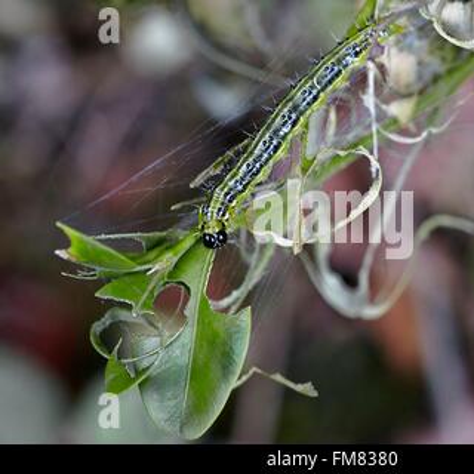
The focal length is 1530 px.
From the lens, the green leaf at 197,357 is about 0.181 metres away.
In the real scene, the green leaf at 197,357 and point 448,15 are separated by 0.053 metres, point to point.
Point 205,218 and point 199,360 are 0.017 metres apart.
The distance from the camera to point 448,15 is 0.191 metres.
